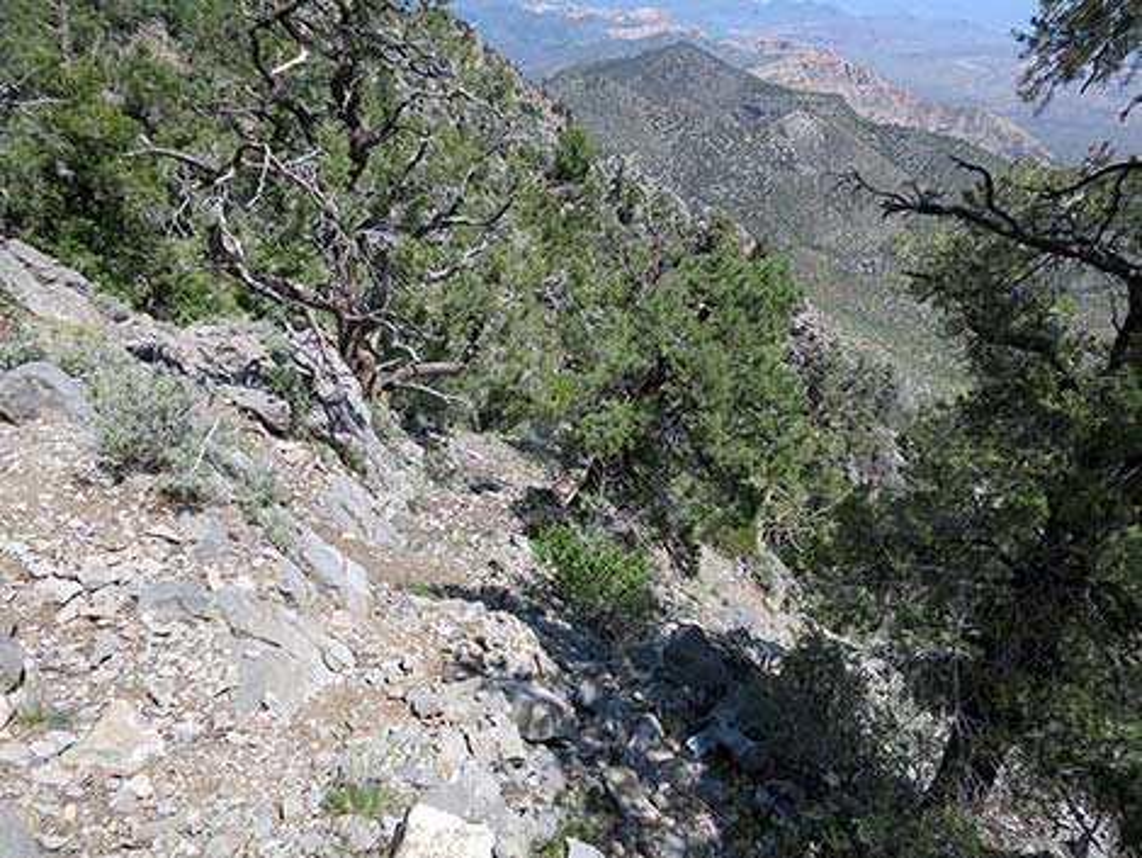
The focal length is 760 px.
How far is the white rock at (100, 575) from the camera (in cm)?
503.1
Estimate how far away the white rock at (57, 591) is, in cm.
489.1
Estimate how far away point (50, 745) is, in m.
4.000
